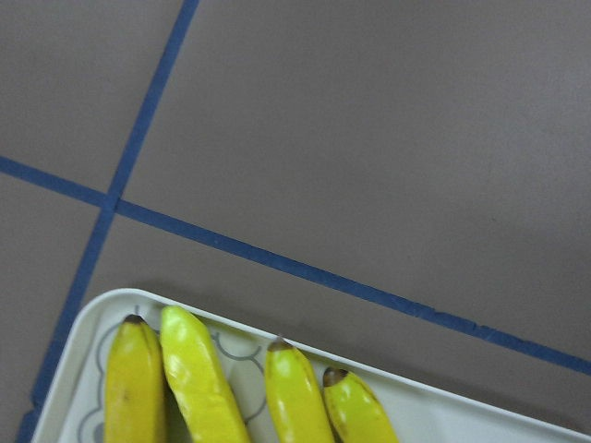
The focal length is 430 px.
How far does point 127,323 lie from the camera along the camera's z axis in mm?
256

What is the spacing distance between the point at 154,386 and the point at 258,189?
140 mm

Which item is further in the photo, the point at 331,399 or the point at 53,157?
the point at 53,157

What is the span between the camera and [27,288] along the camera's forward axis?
0.278 metres

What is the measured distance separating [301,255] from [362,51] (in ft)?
0.518

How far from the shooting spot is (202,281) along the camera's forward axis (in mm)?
290

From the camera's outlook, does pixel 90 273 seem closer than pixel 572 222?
Yes

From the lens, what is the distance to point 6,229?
0.281 meters

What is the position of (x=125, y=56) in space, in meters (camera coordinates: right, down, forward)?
(-0.120, -0.117, 0.301)

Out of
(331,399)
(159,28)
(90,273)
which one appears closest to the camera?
(331,399)

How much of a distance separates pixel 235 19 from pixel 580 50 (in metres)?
0.270

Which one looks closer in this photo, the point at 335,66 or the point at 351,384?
the point at 351,384

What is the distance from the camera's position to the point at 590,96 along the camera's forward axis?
13.10 inches

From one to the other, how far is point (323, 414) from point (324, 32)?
26.2cm

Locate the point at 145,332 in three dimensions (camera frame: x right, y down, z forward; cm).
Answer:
(-9.0, 6.5, 25.7)

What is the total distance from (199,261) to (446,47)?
9.53 inches

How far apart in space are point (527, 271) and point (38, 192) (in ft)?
1.134

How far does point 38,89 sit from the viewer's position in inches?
11.52

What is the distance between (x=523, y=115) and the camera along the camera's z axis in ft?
1.067

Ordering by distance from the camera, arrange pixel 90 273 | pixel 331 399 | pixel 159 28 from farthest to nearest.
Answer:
pixel 159 28 > pixel 90 273 > pixel 331 399

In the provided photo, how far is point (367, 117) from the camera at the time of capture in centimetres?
31.3

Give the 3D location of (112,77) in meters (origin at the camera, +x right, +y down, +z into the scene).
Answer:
(-0.128, -0.102, 0.298)

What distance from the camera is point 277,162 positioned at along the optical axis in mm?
303
